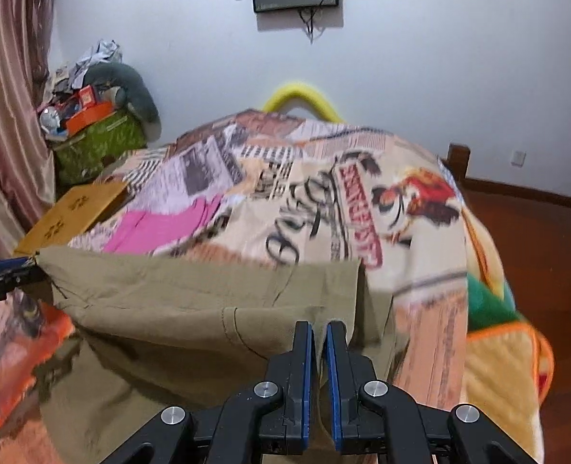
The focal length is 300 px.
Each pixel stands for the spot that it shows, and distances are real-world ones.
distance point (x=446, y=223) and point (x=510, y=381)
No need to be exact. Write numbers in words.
twenty-five centimetres
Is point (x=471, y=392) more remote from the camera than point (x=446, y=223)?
no
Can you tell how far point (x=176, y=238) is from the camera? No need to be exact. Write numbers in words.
forty-six centimetres
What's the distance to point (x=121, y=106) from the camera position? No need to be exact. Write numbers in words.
one hundred forty-four centimetres
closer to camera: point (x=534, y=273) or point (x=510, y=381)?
point (x=510, y=381)
